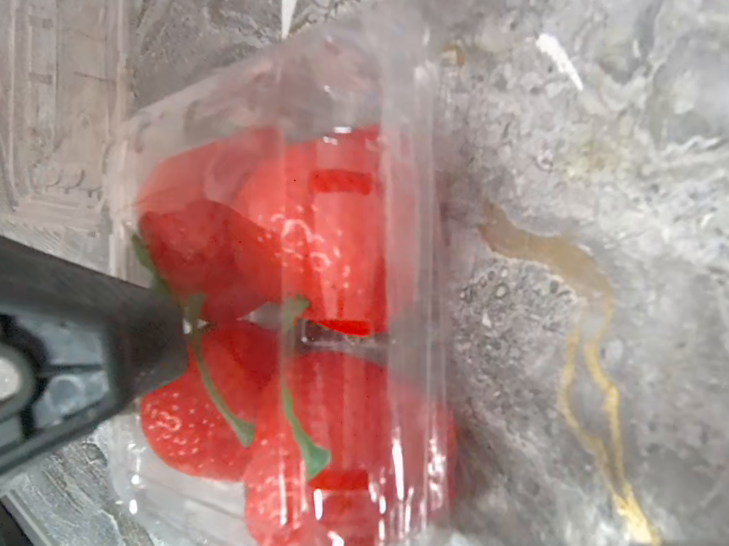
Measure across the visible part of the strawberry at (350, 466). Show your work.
Real size ≈ 4.0 cm
Edge pixels: (257, 445), (447, 489)
Size in the image = √((447 − 257)² + (489 − 445)²) = 195 px
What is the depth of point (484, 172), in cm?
11.7
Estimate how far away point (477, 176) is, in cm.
11.8
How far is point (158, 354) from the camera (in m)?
0.105
